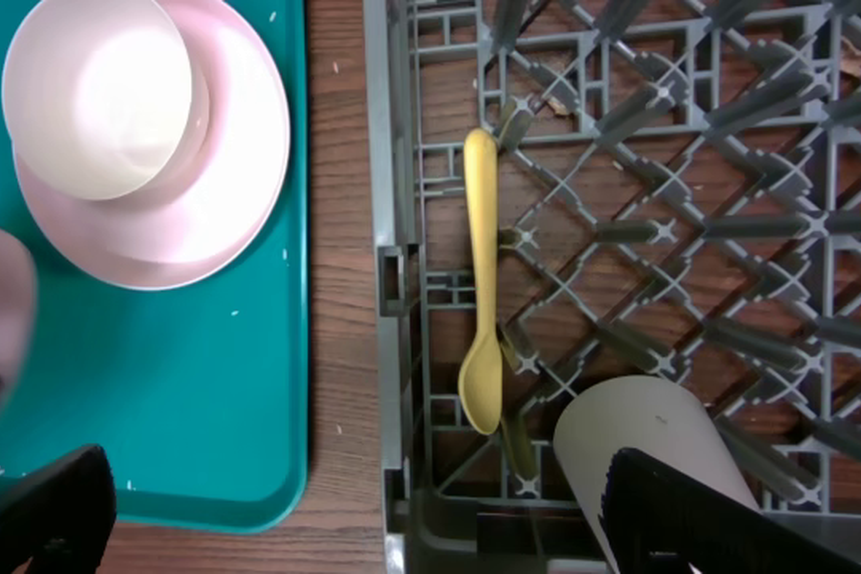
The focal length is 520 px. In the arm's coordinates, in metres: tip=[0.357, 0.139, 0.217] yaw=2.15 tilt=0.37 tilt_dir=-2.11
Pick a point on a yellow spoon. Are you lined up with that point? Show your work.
Yellow spoon: at (480, 380)
Spot straight below the gripper: (409, 337)
Offset right in the image ≈ 0.034 m
Offset up in the image ≈ -0.029 m
Image right, in the arm's axes = (cos(yaw), sin(yaw)) = (cos(2.15), sin(2.15)) = (-0.547, 0.837)
Image up, in the arm's axes = (-sin(yaw), cos(yaw)) = (-0.837, -0.547)
Move = offset right × image right + offset up × image up = 0.034 × (-0.547, 0.837) + (-0.029) × (-0.837, -0.547) = (0.006, 0.044) m
Goal = tip + move = (0.357, 0.139) + (0.006, 0.044) = (0.363, 0.183) m
Length of the move = √(0.006² + 0.044²) = 0.044 m
Lined up (within 0.02 m)? 0.044 ≥ 0.02, so no
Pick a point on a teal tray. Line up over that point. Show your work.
Teal tray: at (165, 377)
Spot straight below the gripper: (409, 337)
Offset right in the image ≈ -0.170 m
Offset up in the image ≈ -0.052 m
Image right, in the arm's axes = (cos(yaw), sin(yaw)) = (cos(2.15), sin(2.15)) = (-0.547, 0.837)
Image up, in the arm's axes = (-sin(yaw), cos(yaw)) = (-0.837, -0.547)
Move = offset right × image right + offset up × image up = -0.170 × (-0.547, 0.837) + (-0.052) × (-0.837, -0.547) = (0.137, -0.114) m
Goal = tip + move = (0.357, 0.139) + (0.137, -0.114) = (0.494, 0.025) m
Length of the move = √(0.137² + (-0.114)²) = 0.178 m
Already lined up (within 0.02 m)? 0.178 ≥ 0.02, so no
